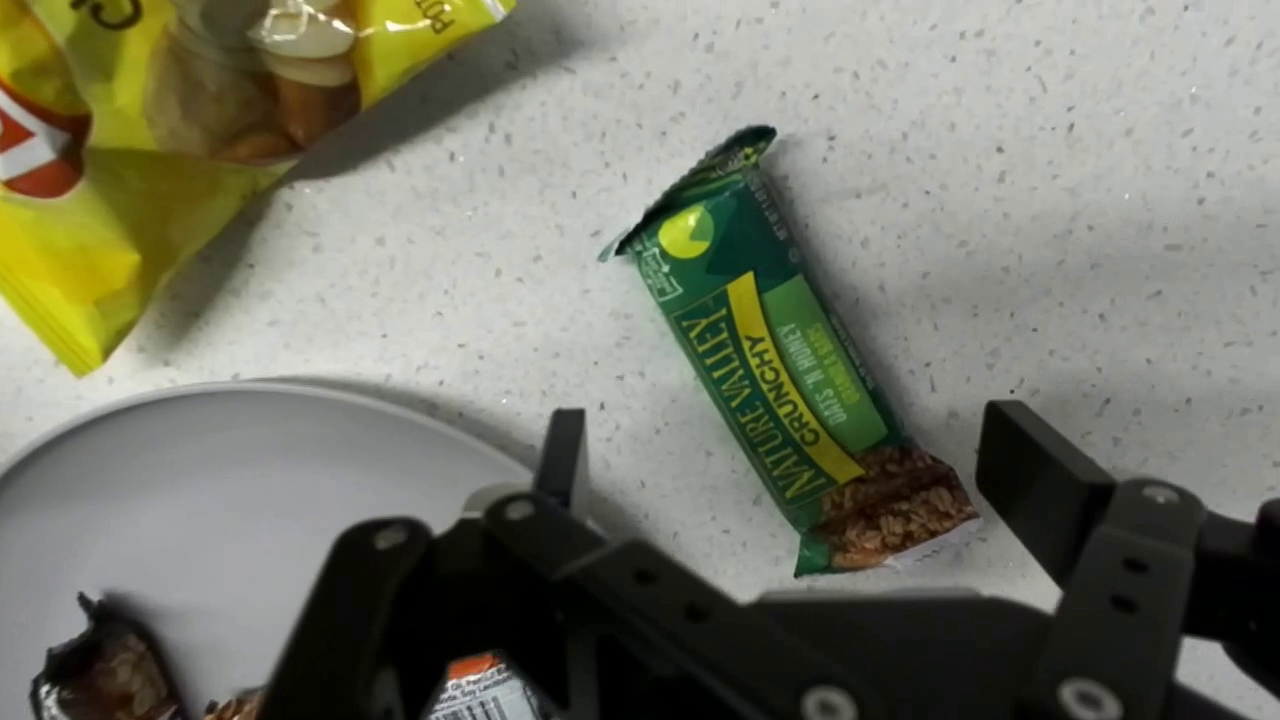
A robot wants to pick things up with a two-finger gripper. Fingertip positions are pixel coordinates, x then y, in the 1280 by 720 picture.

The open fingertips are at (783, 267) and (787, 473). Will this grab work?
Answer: No

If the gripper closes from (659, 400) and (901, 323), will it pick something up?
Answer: Yes

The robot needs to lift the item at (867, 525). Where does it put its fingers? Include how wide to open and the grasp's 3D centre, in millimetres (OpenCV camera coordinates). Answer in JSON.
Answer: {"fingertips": [[690, 426], [885, 321]], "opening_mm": 64, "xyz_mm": [40, 7, 214]}

